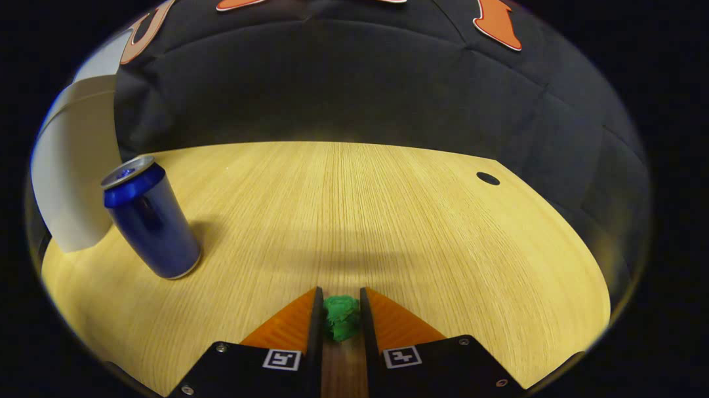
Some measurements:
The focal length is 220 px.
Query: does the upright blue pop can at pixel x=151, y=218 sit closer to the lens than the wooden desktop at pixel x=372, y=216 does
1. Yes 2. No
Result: 1.
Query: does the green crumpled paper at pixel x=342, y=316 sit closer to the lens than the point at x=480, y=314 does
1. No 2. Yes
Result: 2.
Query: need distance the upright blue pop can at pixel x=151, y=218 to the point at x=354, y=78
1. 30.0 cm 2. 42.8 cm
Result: 2.
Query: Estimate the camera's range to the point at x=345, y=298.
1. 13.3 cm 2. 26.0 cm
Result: 1.
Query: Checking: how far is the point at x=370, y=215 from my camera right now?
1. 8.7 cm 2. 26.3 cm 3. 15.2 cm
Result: 2.
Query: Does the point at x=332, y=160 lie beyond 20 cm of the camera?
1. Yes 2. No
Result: 1.
